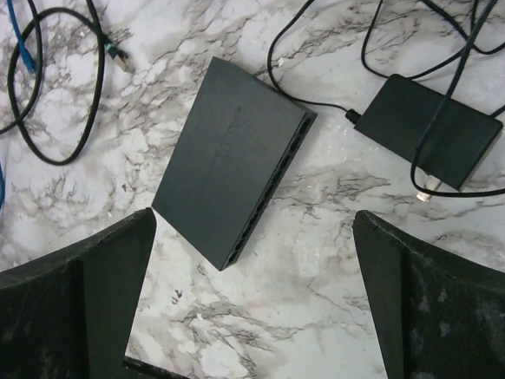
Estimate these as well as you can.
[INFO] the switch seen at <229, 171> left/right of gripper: Left.
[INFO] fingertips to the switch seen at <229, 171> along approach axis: 10 cm.
